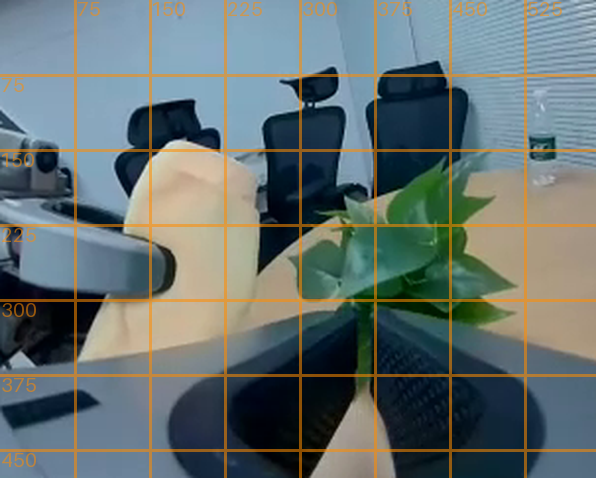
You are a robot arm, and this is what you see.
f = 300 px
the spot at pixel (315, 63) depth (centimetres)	236
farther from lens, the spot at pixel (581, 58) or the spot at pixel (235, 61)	spot at pixel (235, 61)
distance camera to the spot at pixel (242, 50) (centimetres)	227
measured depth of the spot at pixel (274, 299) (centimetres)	52
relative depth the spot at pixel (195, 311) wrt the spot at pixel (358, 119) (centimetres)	-226
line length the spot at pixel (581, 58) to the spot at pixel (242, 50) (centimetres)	248
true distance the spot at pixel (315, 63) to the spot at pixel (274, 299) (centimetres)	248
